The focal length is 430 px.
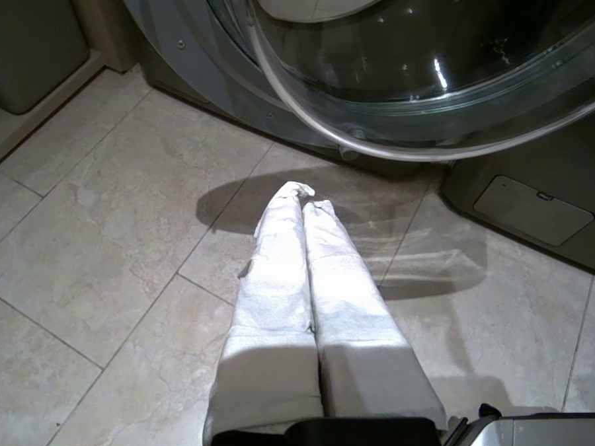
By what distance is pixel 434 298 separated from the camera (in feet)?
2.646

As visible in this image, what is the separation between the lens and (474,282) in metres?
0.828

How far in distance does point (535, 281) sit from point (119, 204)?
32.52 inches

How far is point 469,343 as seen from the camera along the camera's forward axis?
76.6cm

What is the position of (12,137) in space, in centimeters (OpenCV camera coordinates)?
(-62.3, -18.9, 89.0)

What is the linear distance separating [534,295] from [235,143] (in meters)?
0.672

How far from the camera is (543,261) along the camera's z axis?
858mm

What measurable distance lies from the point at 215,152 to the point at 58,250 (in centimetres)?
38.4

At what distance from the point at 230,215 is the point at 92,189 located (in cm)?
30.4

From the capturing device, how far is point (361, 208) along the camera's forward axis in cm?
89.9

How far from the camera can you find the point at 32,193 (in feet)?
2.843

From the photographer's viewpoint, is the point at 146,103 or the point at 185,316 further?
the point at 146,103

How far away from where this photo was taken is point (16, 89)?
2.812 feet

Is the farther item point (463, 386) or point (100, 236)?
point (100, 236)

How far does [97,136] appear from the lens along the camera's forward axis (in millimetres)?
959

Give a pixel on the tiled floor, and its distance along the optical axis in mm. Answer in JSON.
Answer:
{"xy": [56, 273], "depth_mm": 780}

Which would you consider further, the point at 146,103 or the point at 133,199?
the point at 146,103

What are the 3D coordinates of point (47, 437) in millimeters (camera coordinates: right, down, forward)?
(-397, 342, 642)
